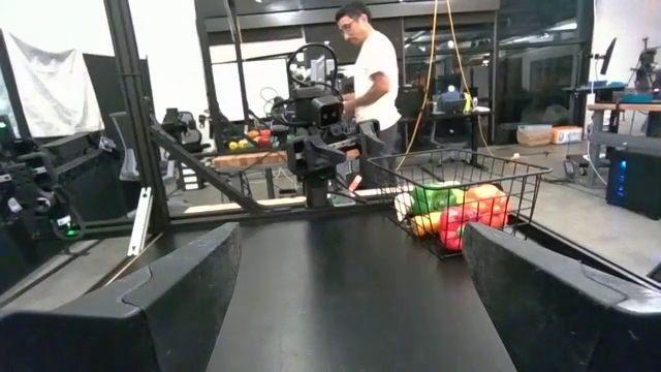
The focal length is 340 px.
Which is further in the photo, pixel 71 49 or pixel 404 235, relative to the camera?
pixel 71 49

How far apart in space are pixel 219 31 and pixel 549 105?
444.7cm

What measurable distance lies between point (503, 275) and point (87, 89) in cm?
384.7

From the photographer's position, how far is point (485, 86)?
4662mm

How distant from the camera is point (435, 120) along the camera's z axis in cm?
399.7

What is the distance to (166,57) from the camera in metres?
3.35

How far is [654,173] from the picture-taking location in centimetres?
249.0

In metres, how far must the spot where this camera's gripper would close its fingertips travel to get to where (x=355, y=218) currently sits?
0.64

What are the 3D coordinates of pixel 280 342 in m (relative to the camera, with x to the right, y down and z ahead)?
(-0.054, 0.176, 0.370)

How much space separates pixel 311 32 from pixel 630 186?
363.7 cm

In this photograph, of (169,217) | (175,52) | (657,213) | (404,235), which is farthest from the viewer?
(175,52)

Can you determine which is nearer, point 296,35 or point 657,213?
point 657,213

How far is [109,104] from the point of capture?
10.829 feet

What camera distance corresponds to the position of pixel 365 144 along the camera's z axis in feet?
2.02

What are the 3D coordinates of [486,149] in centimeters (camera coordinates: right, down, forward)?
(219.8, -46.8, 467.1)

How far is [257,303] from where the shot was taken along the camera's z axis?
44.9 cm

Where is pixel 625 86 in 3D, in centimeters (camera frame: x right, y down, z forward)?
(285.0, -92.8, 320.2)

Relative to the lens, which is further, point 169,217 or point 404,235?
point 169,217

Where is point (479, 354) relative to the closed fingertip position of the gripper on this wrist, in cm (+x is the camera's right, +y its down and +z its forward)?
(13.7, 15.0, 21.8)

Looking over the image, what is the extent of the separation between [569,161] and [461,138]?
4.082 ft

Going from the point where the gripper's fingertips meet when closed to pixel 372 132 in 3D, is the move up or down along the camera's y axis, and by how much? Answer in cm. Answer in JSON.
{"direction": "up", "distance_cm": 11.0}

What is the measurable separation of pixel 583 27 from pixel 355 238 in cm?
543.3

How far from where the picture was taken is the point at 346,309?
0.42 metres

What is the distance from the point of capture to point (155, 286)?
0.213ft

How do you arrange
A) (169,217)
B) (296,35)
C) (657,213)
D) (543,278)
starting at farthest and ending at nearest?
1. (296,35)
2. (657,213)
3. (169,217)
4. (543,278)

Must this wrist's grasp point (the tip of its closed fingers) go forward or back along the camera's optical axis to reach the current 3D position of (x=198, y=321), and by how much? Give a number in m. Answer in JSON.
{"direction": "back", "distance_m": 0.030}

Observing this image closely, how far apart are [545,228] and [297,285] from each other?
42.0 cm
